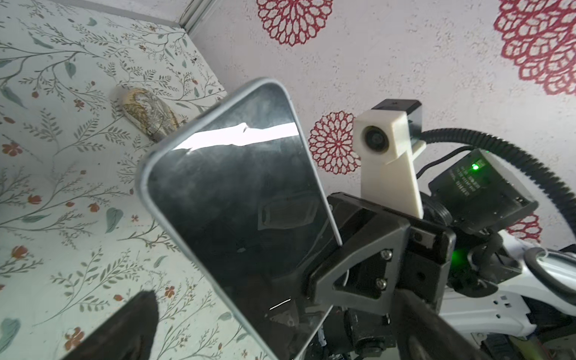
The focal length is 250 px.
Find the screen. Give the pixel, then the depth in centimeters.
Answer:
(240, 210), 10.6 centimeters

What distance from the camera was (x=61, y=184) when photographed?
0.927 feet

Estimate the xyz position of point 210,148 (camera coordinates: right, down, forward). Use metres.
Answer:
(-0.028, -0.011, 0.090)

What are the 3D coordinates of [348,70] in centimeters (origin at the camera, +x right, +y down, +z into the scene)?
(15.3, -26.7, 63.8)

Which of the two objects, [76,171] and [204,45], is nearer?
[76,171]

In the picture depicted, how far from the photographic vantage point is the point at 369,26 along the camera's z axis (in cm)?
59.0

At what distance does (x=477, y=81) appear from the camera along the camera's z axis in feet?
1.854

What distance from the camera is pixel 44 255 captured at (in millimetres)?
247

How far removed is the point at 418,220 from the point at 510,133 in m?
0.581

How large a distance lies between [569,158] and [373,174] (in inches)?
25.73

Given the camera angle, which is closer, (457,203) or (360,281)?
(360,281)

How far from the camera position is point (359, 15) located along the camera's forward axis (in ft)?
1.924

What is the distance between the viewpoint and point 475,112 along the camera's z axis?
587 millimetres

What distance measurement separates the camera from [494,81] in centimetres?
55.6

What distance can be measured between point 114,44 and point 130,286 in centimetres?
39.6

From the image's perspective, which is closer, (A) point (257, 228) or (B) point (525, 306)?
(A) point (257, 228)

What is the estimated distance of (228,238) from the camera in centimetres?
10.5

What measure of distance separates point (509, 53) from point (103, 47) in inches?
31.31
